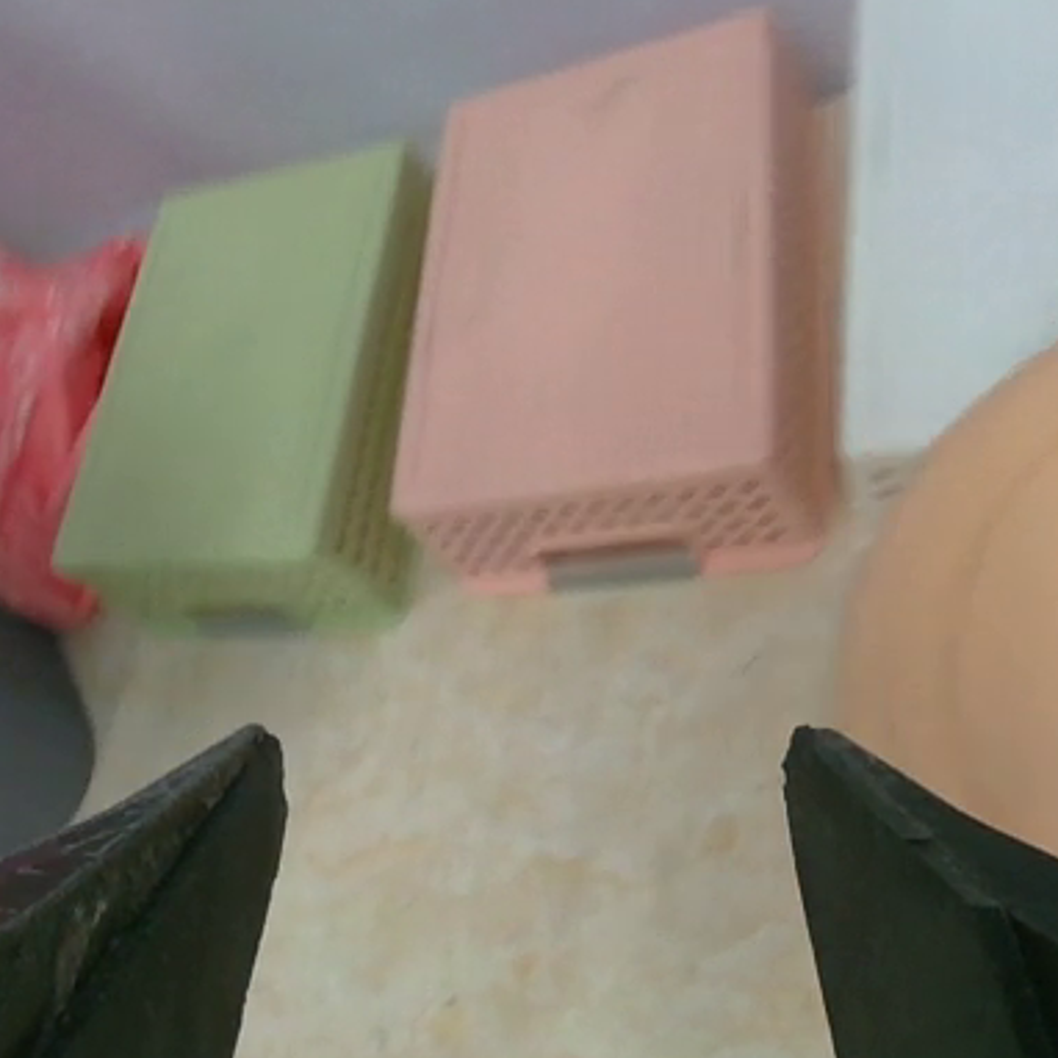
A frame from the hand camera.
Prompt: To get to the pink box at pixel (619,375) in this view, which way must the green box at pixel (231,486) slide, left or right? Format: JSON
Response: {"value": "right"}

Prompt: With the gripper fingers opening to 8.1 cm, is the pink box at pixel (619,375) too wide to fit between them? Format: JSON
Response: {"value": true}

